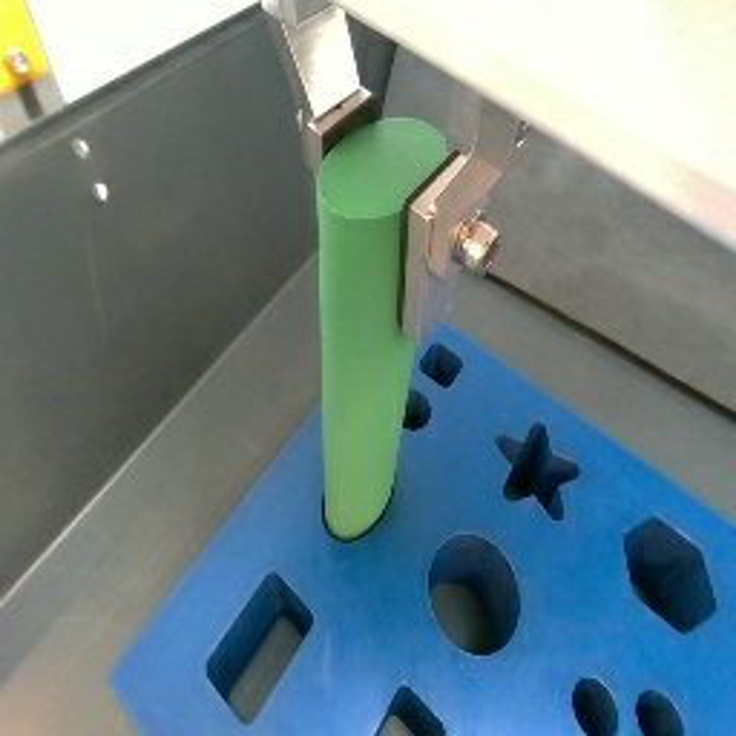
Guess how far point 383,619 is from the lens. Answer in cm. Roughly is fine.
It's 20cm away.
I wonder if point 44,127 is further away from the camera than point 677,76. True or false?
true
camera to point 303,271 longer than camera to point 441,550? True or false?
true
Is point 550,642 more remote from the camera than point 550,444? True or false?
false
